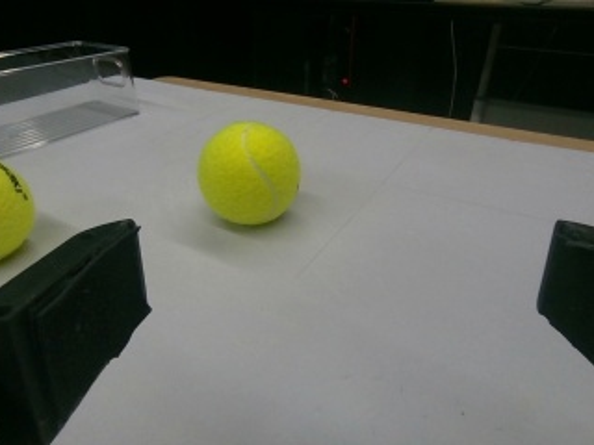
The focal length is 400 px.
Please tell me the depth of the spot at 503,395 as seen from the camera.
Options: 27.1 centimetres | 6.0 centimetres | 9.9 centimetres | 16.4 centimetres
16.4 centimetres
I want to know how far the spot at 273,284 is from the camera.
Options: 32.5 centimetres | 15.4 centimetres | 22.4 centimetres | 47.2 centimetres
22.4 centimetres
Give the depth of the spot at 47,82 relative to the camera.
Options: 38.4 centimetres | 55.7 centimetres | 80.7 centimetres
38.4 centimetres
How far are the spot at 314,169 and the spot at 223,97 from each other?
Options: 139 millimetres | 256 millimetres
256 millimetres
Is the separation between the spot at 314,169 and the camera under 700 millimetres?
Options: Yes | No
Yes
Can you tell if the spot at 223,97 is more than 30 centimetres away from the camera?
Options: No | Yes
Yes
